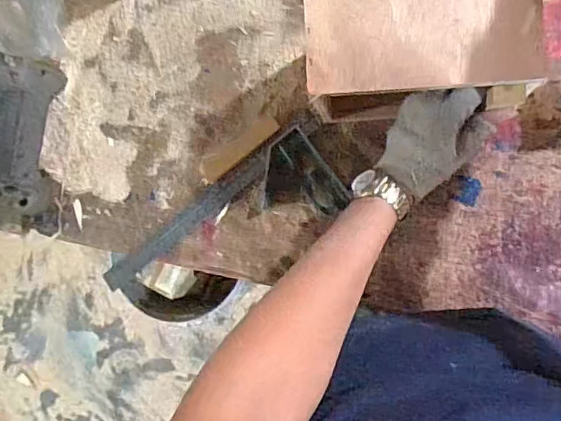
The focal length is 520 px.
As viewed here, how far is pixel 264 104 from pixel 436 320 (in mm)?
284

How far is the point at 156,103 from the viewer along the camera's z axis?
58.7cm

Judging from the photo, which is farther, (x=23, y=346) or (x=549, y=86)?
(x=23, y=346)

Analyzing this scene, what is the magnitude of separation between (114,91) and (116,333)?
3.084 feet

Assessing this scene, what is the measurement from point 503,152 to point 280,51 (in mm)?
257

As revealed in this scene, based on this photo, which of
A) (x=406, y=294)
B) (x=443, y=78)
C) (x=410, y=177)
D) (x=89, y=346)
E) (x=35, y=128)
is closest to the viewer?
(x=443, y=78)

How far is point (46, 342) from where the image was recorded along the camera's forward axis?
1421mm

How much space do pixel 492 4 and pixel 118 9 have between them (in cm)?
40.2

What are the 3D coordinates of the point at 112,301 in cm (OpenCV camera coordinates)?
(-41.8, 23.2, 137.3)

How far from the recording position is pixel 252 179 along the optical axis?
56.0 cm

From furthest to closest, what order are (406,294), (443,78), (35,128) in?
(35,128)
(406,294)
(443,78)

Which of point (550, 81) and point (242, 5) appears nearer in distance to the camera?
point (550, 81)

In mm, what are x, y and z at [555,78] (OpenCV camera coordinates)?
(277, -133, 496)

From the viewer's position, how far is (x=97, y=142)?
0.599 meters

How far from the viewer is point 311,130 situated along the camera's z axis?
54.1 cm

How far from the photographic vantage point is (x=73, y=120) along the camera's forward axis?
0.602 m

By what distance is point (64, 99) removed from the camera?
603 millimetres

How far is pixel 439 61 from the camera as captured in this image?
1.357 ft

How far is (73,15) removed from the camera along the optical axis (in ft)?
1.986

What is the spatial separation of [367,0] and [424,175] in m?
0.161

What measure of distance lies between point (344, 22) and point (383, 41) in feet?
0.123

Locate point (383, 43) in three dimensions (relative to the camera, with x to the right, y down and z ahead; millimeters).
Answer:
(87, -138, 423)

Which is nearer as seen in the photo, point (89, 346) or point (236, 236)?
point (236, 236)
